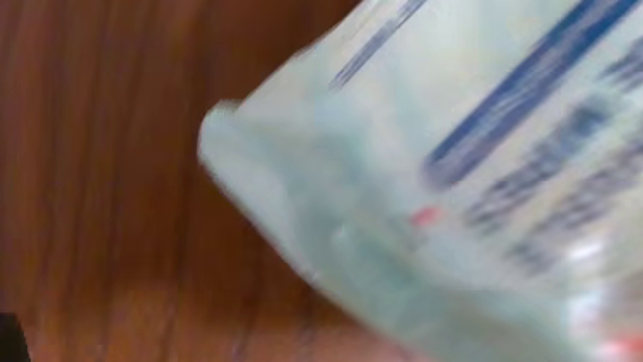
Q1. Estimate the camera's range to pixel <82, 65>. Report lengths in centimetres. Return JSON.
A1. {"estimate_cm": 10.0}

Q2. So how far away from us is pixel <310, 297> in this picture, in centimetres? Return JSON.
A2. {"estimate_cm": 10.9}

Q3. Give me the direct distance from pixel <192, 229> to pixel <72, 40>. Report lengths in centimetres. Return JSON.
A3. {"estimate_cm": 4.1}

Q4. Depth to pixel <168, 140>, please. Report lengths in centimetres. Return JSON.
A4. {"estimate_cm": 10.3}

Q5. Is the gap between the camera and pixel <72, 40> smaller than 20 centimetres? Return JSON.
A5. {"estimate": true}

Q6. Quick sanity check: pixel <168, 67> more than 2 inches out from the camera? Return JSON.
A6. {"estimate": true}

